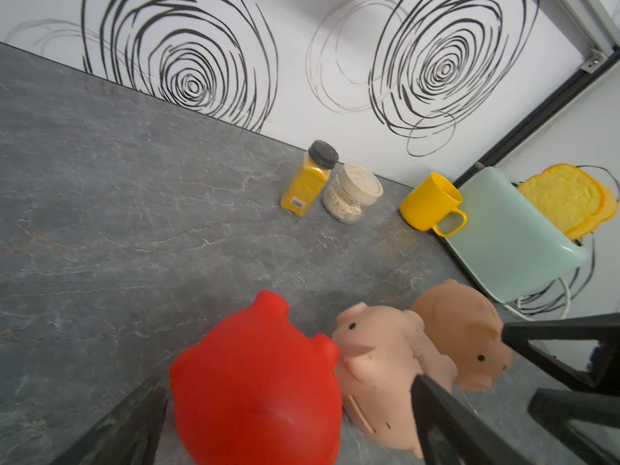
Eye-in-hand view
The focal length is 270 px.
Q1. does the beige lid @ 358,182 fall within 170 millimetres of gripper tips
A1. No

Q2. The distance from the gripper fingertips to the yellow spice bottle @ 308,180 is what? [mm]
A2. 306

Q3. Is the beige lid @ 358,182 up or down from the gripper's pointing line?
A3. down

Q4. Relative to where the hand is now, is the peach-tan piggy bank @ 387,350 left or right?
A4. right

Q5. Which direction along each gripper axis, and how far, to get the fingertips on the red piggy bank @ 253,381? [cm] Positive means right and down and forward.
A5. [-1.9, 5.6, 3.9]

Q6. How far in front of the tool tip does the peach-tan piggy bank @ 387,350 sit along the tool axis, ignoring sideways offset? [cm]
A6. 9.6

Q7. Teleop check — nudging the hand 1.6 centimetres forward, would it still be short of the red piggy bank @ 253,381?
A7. Yes

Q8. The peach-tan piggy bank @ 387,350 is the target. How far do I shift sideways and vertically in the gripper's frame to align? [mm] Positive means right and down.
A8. [86, 99]

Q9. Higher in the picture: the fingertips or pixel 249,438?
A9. The fingertips

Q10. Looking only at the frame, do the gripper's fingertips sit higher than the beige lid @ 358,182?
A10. No

